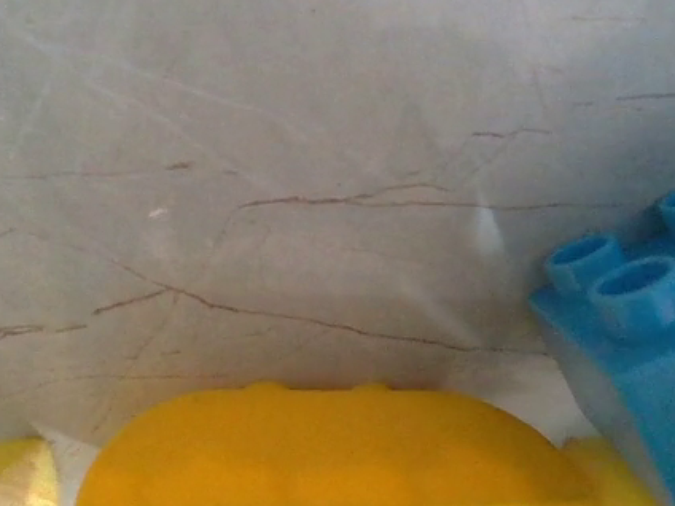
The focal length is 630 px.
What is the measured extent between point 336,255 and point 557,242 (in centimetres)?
3.0

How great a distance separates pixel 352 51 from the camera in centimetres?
6.4

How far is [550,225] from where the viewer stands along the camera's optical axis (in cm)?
8.3

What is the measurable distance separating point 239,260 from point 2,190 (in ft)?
0.091

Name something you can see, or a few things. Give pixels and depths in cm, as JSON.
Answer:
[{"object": "long yellow brick", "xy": [325, 479], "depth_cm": 7.0}]

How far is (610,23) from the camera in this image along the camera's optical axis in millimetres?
68

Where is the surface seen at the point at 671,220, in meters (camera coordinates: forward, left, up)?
(0.081, -0.042, 0.004)

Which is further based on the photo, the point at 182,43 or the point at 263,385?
the point at 263,385

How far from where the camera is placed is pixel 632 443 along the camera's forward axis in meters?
0.072

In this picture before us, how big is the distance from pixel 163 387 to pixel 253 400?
0.51 inches

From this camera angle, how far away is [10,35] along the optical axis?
56 mm

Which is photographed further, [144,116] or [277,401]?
[277,401]

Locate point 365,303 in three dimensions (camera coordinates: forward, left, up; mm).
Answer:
(85, -4, -7)

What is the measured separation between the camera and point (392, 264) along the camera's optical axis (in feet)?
0.268

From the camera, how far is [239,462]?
0.071 metres

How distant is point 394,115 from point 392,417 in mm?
38

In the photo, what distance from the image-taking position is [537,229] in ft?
0.273
